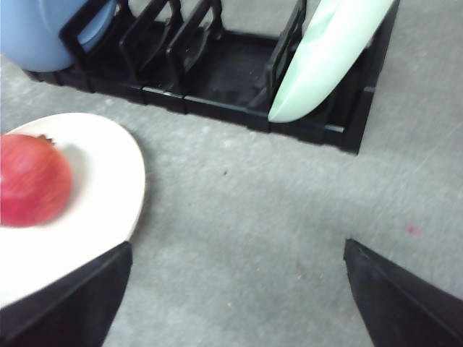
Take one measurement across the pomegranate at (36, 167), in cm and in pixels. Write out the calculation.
Real size ~ 7.4 cm
Edge pixels: (36, 136), (36, 225)
Size in pixels = 225 - 136 = 89 px
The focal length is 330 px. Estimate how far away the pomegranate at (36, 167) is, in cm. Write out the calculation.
Depth = focal length * real size / size in pixels = 330 * 7.4 / 89 = 27.4 cm
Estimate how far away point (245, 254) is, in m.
0.260
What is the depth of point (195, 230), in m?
0.277
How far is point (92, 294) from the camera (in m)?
0.095
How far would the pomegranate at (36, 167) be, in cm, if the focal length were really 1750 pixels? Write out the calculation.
Depth = focal length * real size / size in pixels = 1750 * 7.4 / 89 = 145.5 cm
